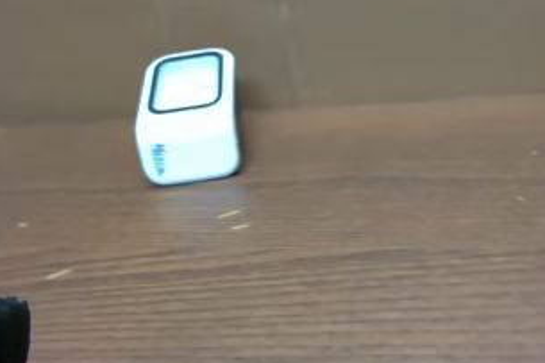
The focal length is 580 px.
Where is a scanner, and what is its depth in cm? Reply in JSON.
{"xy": [188, 117], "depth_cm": 52.4}
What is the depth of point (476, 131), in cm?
54.3
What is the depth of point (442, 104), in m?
0.607
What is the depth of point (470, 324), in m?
0.335
